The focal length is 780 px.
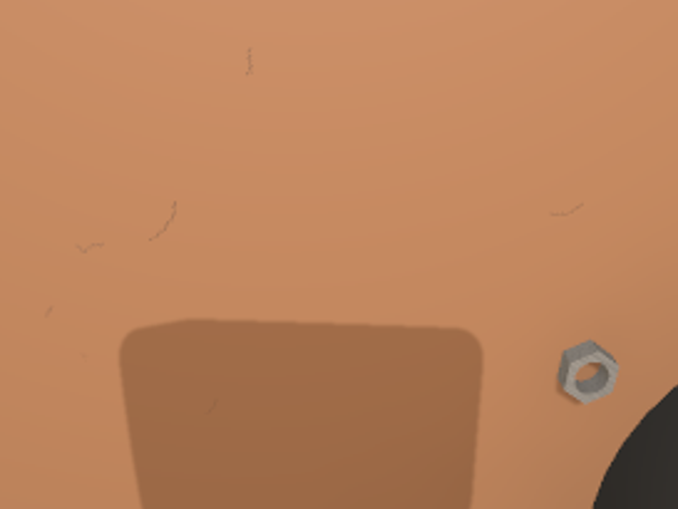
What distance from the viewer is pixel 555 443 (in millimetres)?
144

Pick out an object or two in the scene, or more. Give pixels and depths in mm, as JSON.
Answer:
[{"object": "nut", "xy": [592, 383], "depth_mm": 137}]

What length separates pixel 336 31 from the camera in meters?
0.117

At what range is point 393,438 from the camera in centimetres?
14.2

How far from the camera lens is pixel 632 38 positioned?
11.7cm
